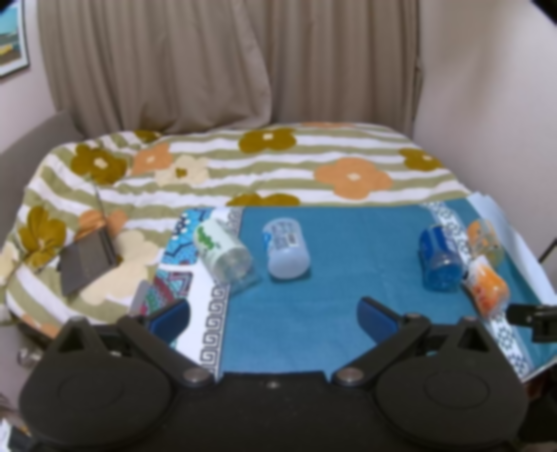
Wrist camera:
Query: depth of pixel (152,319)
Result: About 101mm
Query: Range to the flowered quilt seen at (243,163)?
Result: About 1024mm
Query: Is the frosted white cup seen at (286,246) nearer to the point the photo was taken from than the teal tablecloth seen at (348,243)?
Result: Yep
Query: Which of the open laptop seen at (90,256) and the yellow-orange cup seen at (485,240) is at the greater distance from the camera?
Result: The open laptop
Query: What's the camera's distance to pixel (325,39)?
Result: About 1070mm
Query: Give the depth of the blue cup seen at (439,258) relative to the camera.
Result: About 317mm
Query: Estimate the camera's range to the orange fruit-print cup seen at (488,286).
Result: About 277mm
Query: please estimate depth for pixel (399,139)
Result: About 1175mm
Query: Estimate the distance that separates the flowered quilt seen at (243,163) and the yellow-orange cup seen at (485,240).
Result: About 899mm
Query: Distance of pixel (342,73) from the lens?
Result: About 1225mm
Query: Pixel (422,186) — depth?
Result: About 830mm
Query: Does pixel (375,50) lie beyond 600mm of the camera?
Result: Yep
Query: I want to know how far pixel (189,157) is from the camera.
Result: About 1096mm
